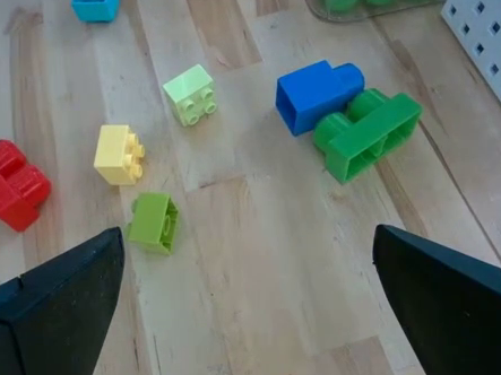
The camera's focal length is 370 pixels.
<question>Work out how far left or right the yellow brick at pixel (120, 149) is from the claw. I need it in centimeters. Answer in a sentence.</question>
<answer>In the left-right direction, the yellow brick at pixel (120, 149) is displaced from the claw by 8.0 cm to the left.</answer>
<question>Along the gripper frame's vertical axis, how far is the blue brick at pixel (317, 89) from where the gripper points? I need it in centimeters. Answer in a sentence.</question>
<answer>The up/down move of the end effector in its own frame that lines it up with the blue brick at pixel (317, 89) is 2.9 cm up.</answer>
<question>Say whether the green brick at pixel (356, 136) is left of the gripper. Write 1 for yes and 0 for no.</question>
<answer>0</answer>
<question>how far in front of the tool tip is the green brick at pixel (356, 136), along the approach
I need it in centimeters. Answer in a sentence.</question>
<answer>The approach-axis offset between the TCP and the green brick at pixel (356, 136) is 13.1 cm.</answer>
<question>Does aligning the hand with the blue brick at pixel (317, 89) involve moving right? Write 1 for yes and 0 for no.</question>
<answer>1</answer>
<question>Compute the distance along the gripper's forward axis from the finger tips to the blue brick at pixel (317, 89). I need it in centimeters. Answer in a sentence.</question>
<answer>The gripper's remaining advance to be level with the blue brick at pixel (317, 89) is 16.0 cm.</answer>
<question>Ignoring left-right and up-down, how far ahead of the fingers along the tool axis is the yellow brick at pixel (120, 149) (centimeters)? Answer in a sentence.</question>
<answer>The along-axis distance from the fingertips to the yellow brick at pixel (120, 149) works out to 14.1 cm.</answer>
